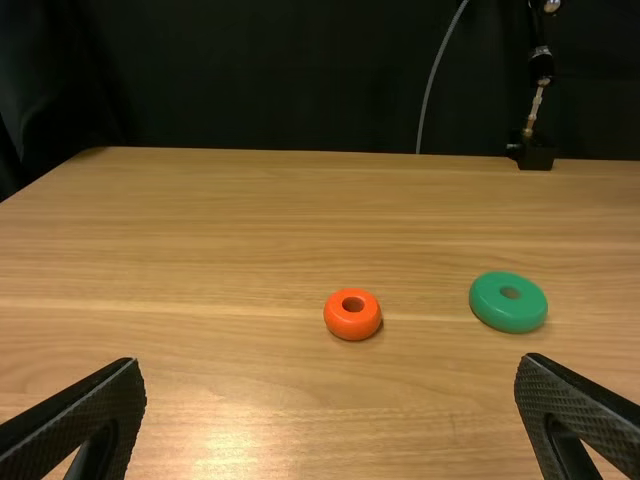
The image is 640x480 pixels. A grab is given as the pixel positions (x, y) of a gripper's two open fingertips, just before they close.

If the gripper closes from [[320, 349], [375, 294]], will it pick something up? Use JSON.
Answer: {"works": true}

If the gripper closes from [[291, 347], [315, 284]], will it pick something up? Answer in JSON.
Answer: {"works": false, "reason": "misses"}

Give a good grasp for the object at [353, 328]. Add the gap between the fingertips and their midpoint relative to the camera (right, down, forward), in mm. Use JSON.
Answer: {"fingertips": [[310, 317], [393, 325]], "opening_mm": 63, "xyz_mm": [22, 64, 300]}

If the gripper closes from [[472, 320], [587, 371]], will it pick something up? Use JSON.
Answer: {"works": false, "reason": "slips"}

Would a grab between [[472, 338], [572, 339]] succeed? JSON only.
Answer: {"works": false, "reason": "slips"}

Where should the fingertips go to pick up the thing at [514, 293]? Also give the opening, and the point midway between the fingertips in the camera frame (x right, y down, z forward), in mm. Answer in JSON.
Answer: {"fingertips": [[456, 289], [558, 326]], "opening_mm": 79, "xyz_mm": [146, 56, 314]}

